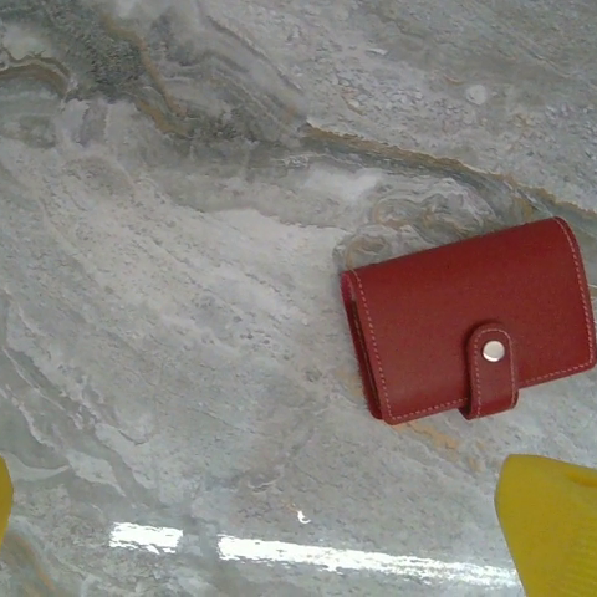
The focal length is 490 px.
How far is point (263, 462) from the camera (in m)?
0.234
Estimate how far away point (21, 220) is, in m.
0.232
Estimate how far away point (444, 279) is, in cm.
21.9
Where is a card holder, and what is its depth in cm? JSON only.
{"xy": [470, 321], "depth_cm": 21.8}
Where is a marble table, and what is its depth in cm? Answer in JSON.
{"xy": [91, 311], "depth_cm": 23.2}
